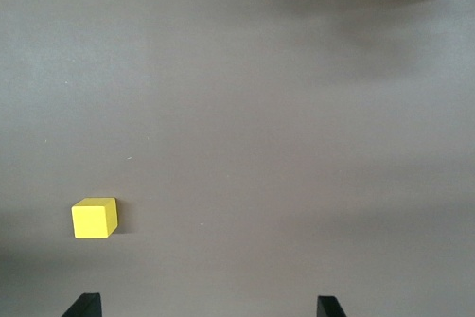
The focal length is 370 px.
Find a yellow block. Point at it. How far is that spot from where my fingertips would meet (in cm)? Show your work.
Where the fingertips would meet: at (212, 305), depth ≈ 16.4 cm
Yellow block: at (95, 213), depth ≈ 52.8 cm
Ahead = object depth - fingertip depth = 52.8 - 16.4 = 36.4 cm
Right of the fingertips ≈ -19.4 cm
Down from the fingertips ≈ 0.0 cm
Straight-line distance = √(ahead² + right² + down²) = √(36.4² + (-19.4)² + 0.0²) = 41.2 cm
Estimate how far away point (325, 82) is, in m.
0.537
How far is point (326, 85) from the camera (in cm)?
53.8
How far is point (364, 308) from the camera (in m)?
0.609
